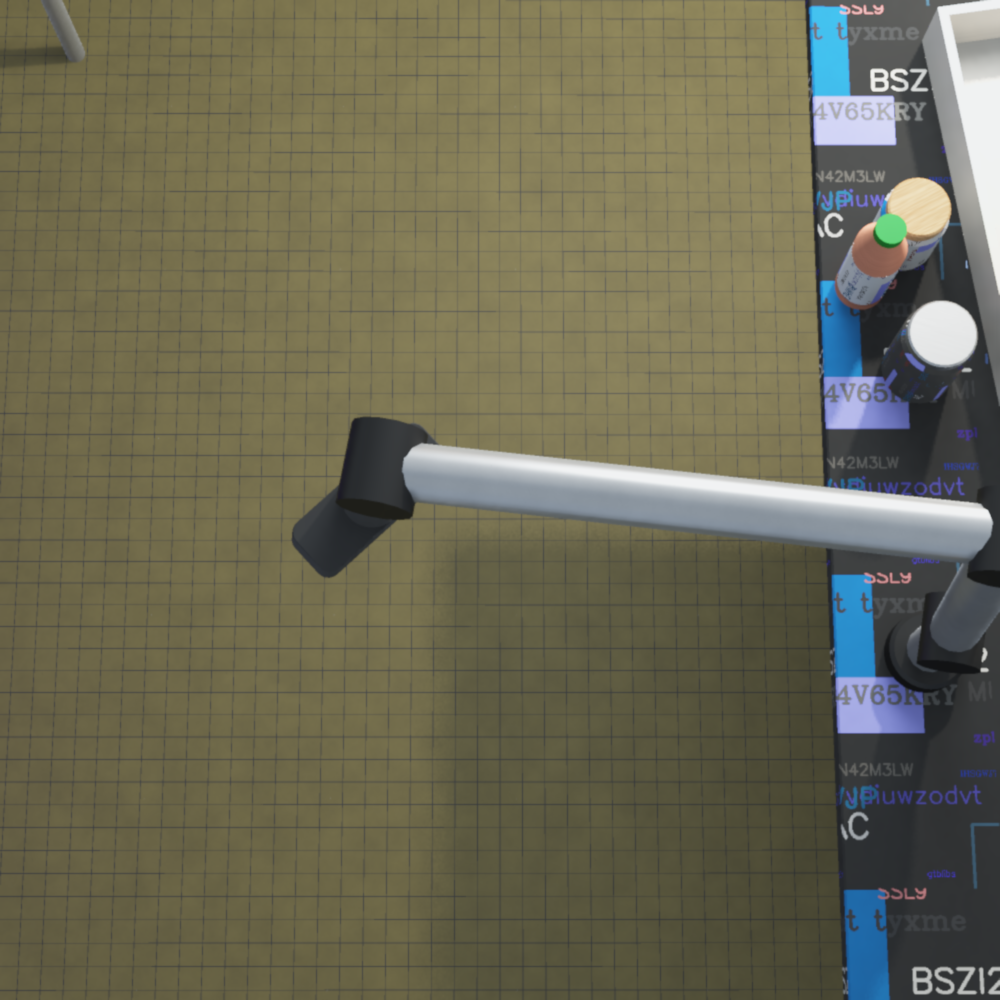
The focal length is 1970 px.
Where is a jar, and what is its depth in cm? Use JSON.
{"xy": [929, 351], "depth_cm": 187.5}
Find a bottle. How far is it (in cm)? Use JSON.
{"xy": [872, 262], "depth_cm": 189.6}
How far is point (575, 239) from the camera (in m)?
2.947
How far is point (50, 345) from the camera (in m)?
2.906
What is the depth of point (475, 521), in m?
2.849
